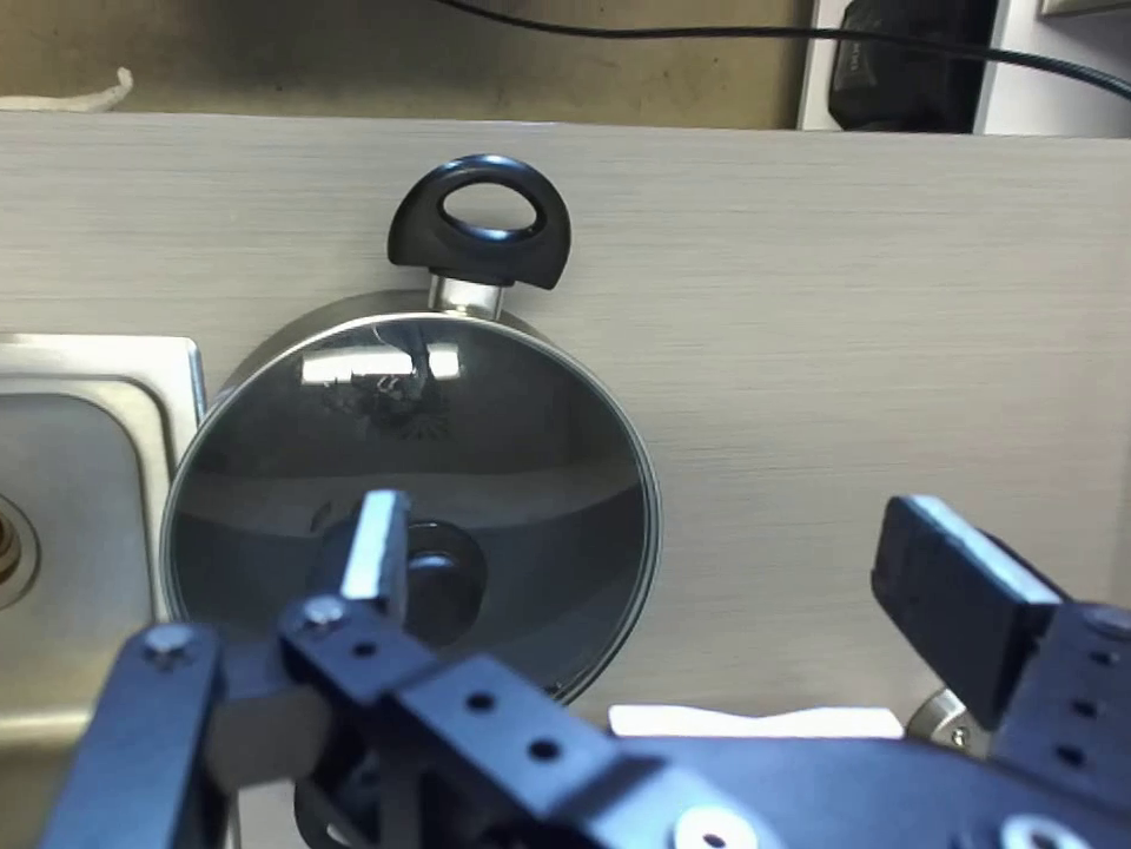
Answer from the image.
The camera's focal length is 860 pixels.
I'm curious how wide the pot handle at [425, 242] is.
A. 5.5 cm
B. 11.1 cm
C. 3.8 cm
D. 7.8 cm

D

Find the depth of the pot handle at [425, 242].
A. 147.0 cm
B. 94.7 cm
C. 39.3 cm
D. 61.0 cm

C

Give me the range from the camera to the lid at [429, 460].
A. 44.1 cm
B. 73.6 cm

A

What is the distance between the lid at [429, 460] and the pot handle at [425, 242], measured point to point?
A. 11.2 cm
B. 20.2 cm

A

